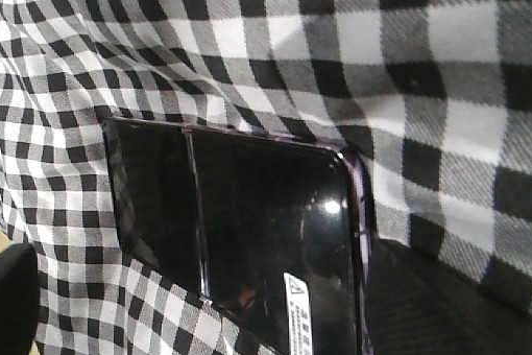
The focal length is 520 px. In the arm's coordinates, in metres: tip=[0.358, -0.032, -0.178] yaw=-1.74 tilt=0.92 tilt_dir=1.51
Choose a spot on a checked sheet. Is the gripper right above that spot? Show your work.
Checked sheet: at (288, 21)
Going straight down, the gripper lands at: (313, 228)
Gap right in the image ≈ -0.005 m
Gap up in the image ≈ 0.056 m
Image right, in the arm's axes = (cos(yaw), sin(yaw)) = (cos(-1.74), sin(-1.74)) = (-0.168, -0.986)
Image up, in the arm's axes = (-sin(yaw), cos(yaw)) = (0.986, -0.168)
Move = gap right * image right + gap up * image up = -0.005 * (-0.168, -0.986) + 0.056 * (0.986, -0.168) = (0.056, -0.004) m
Goal = tip + move = (0.358, -0.032) + (0.056, -0.004) = (0.414, -0.036) m
Length of the move = sqrt(0.056^2 + (-0.004)^2) = 0.056 m
Lined up (within 0.02 m)? 0.056 >= 0.02, so no
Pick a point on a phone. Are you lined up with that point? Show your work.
Phone: at (236, 251)
Going straight down, the gripper lands at: (313, 228)
Gap right in the image ≈ -0.032 m
Gap up in the image ≈ -0.029 m
Image right, in the arm's axes = (cos(yaw), sin(yaw)) = (cos(-1.74), sin(-1.74)) = (-0.168, -0.986)
Image up, in the arm's axes = (-sin(yaw), cos(yaw)) = (0.986, -0.168)
Move = gap right * image right + gap up * image up = -0.032 * (-0.168, -0.986) + (-0.029) * (0.986, -0.168) = (-0.023, 0.036) m
Goal = tip + move = (0.358, -0.032) + (-0.023, 0.036) = (0.335, 0.004) m
Length of the move = sqrt((-0.023)^2 + 0.036^2) = 0.043 m
Lined up (within 0.02 m)? 0.043 >= 0.02, so no
